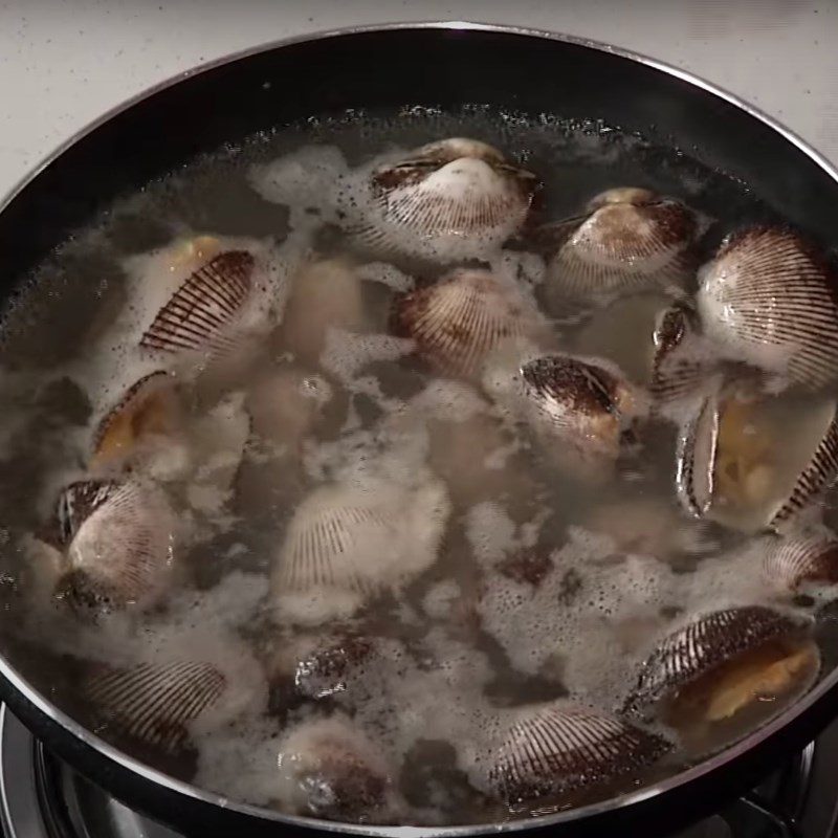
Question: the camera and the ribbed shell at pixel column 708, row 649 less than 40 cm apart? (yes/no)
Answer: no

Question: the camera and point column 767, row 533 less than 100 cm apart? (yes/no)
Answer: yes

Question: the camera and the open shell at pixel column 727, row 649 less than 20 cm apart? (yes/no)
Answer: no

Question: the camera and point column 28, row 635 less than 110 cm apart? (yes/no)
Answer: yes

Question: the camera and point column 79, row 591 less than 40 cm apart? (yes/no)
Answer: no

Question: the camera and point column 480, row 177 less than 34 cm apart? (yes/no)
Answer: no

